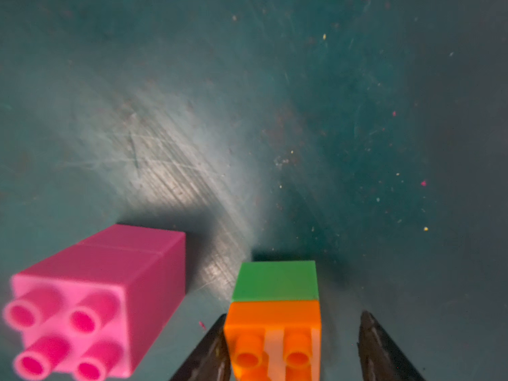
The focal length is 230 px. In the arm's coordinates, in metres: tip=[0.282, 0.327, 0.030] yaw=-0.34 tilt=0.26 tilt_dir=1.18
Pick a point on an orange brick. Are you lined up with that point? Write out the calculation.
Orange brick: pixel (273, 350)
Going straight down, the gripper lands at: (287, 330)
Error right in the image ≈ -0.005 m
Error up in the image ≈ 0.008 m (as if seen from straight overhead; perspective puts the point's pixel below the landing spot)
Image right, in the arm's axes = (cos(yaw), sin(yaw)) = (cos(-0.34), sin(-0.34)) = (0.943, -0.333)
Image up, in the arm's axes = (-sin(yaw), cos(yaw)) = (0.333, 0.943)
Move = error right × image right + error up × image up = -0.005 × (0.943, -0.333) + 0.008 × (0.333, 0.943) = (-0.002, 0.009) m
Target = tip + move = (0.282, 0.327) + (-0.002, 0.009) = (0.280, 0.336) m
Length of the move = √((-0.002)² + 0.009²) = 0.009 m
Lined up (within 0.02 m)? 0.009 < 0.02, so yes
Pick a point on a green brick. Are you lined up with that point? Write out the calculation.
Green brick: pixel (277, 280)
Going straight down, the gripper lands at: (287, 330)
Error right in the image ≈ -0.005 m
Error up in the image ≈ 0.023 m
Image right, in the arm's axes = (cos(yaw), sin(yaw)) = (cos(-0.34), sin(-0.34)) = (0.943, -0.333)
Image up, in the arm's axes = (-sin(yaw), cos(yaw)) = (0.333, 0.943)
Move = error right × image right + error up × image up = -0.005 × (0.943, -0.333) + 0.023 × (0.333, 0.943) = (0.003, 0.023) m
Target = tip + move = (0.282, 0.327) + (0.003, 0.023) = (0.285, 0.350) m
Length of the move = √(0.003² + 0.023²) = 0.023 m
Lined up (within 0.02 m)? 0.023 ≥ 0.02, so no
